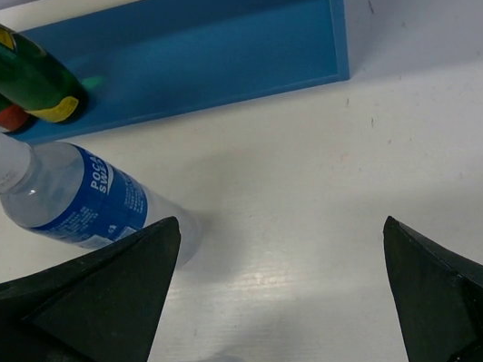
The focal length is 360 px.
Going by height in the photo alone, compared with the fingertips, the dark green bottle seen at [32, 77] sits higher.
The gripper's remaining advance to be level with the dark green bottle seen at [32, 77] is 241mm.
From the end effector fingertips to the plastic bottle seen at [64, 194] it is 144mm.
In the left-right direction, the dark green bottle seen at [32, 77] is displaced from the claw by 271mm to the left.
